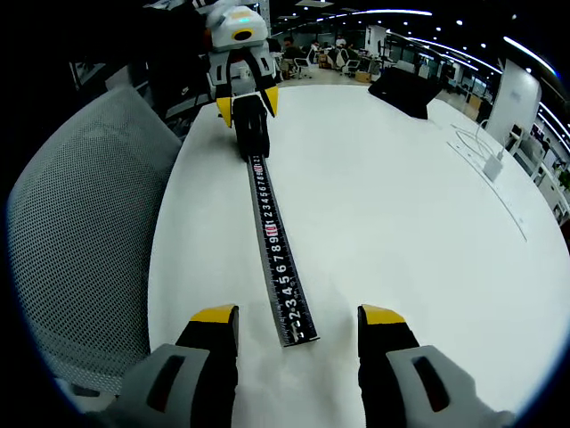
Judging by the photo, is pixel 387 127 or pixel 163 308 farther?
pixel 387 127

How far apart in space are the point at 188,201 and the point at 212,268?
10.7 centimetres

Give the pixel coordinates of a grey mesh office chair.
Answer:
[79,233]

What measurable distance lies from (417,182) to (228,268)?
10.37 inches

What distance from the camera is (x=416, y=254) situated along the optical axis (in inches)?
6.30

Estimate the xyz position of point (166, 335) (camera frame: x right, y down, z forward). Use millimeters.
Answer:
(-115, 107, 120)

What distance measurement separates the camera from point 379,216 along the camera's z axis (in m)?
0.191

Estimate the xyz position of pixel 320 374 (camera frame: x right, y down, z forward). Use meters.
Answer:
(0.021, 0.116, 0.105)

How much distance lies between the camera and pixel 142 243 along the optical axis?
19.4 cm

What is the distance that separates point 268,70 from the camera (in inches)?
8.32

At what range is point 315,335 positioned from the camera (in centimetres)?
11.4

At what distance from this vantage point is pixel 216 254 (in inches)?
6.78

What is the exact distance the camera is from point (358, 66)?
11.238ft

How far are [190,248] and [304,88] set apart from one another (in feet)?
1.920

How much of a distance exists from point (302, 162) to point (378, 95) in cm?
46.9

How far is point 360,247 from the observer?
0.170 m

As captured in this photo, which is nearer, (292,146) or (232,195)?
(232,195)

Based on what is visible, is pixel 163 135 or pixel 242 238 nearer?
pixel 242 238
